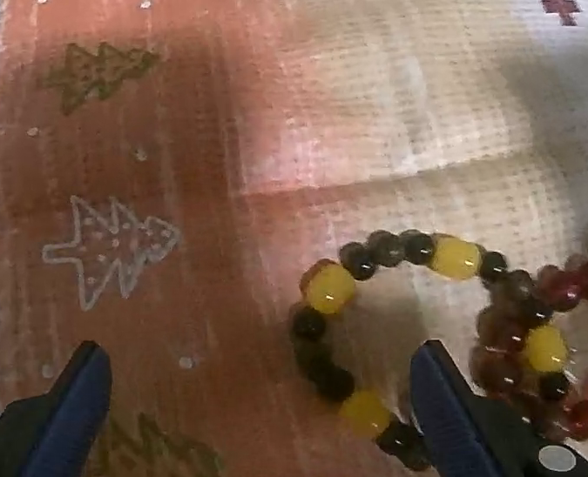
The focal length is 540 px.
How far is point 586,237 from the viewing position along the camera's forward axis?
16.7 cm

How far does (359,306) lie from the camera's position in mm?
155

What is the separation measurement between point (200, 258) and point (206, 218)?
0.042 ft

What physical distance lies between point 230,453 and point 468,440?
7.3 cm

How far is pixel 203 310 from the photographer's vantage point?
5.88 inches

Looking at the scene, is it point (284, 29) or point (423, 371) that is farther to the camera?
point (284, 29)

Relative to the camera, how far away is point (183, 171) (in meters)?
0.161

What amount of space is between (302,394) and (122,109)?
0.346 feet

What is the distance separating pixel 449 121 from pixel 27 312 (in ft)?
0.486

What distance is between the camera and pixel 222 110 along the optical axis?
16.9 centimetres

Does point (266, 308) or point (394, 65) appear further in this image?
point (394, 65)

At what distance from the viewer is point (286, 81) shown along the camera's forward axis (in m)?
0.175

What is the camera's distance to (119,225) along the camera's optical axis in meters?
0.154

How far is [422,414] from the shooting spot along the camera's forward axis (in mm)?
107

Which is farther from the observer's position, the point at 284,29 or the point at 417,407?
the point at 284,29

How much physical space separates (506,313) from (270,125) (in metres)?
0.095

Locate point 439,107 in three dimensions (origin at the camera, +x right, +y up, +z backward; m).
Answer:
(0.051, 0.045, -0.176)

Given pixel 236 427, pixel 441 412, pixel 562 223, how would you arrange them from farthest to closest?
pixel 562 223, pixel 236 427, pixel 441 412

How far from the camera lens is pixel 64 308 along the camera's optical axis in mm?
144

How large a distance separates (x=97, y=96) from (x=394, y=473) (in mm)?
150

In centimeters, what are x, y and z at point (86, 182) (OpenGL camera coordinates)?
(-6.4, 1.7, -15.6)

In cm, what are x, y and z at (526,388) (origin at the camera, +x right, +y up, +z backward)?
(7.0, -4.5, -14.7)

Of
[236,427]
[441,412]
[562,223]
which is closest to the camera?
[441,412]
